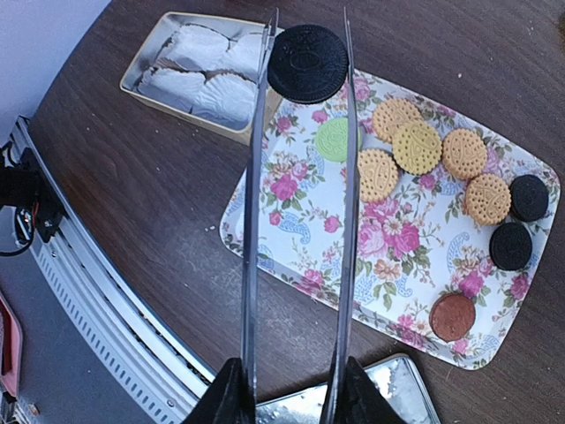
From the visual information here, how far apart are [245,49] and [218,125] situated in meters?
0.114

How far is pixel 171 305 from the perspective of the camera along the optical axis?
30.6 cm

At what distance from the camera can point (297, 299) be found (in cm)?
27.6

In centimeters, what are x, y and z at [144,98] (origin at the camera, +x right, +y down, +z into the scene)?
(-15.9, -12.4, 29.3)

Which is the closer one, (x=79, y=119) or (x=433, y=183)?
(x=433, y=183)

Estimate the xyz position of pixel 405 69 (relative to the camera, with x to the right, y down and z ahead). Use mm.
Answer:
(125, -148, 275)

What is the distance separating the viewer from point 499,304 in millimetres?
229

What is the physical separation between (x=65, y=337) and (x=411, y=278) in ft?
1.552

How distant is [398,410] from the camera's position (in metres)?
0.236

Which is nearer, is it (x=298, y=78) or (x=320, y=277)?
(x=298, y=78)

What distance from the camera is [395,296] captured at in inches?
9.98

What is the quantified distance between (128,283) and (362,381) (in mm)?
331

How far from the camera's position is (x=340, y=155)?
26.2 centimetres

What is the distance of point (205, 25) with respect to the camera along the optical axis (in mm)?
308

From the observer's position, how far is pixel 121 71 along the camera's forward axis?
1.201 ft

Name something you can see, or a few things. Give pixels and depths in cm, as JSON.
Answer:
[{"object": "black cookie", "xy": [308, 51], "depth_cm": 13.8}, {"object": "floral tray", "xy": [305, 252], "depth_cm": 27.6}]

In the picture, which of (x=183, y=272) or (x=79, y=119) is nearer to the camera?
(x=183, y=272)

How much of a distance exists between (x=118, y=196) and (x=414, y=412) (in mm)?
416
